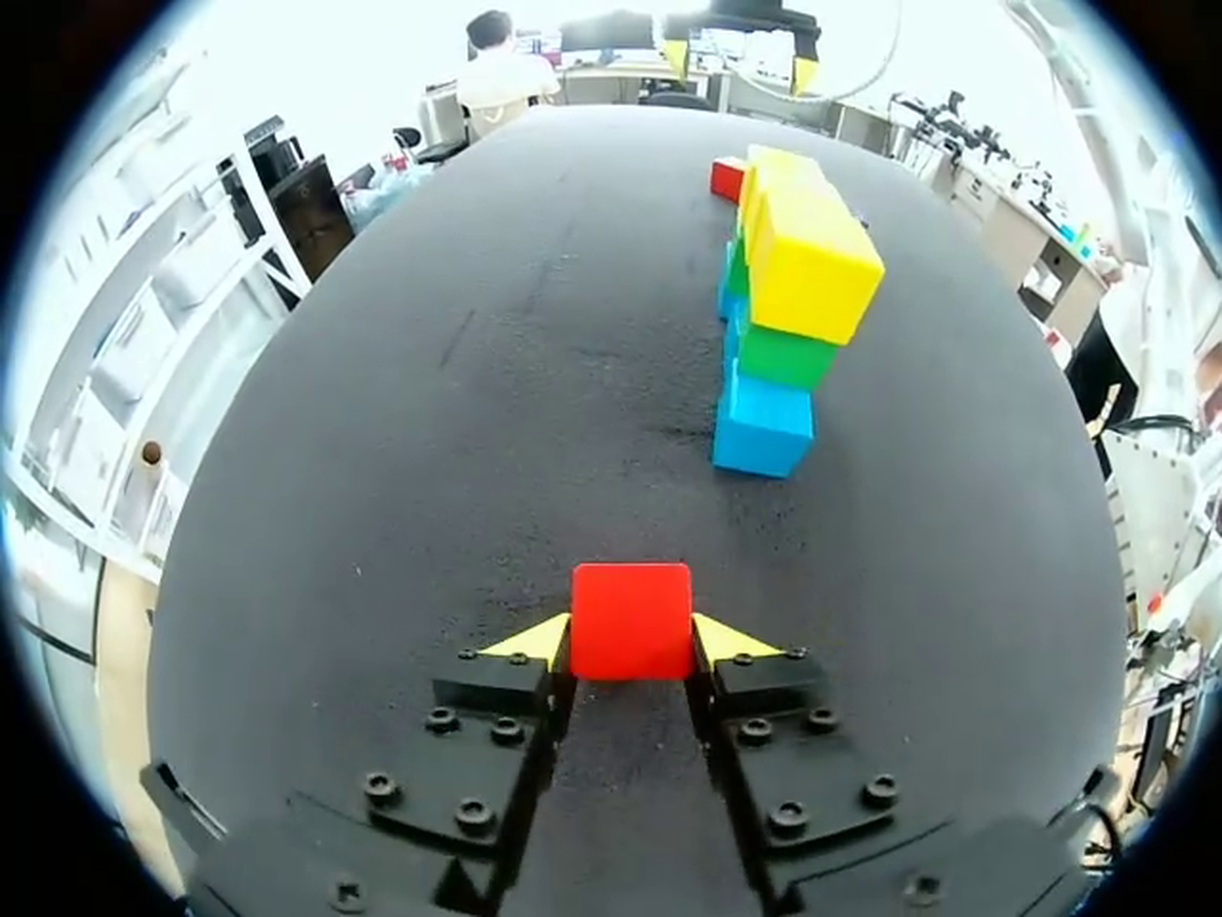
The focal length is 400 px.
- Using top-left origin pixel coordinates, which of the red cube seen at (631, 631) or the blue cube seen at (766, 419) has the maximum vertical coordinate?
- the red cube
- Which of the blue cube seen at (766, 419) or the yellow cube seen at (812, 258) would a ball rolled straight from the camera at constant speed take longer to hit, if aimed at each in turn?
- the blue cube
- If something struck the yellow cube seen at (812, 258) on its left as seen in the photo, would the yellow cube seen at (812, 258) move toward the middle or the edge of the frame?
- the edge
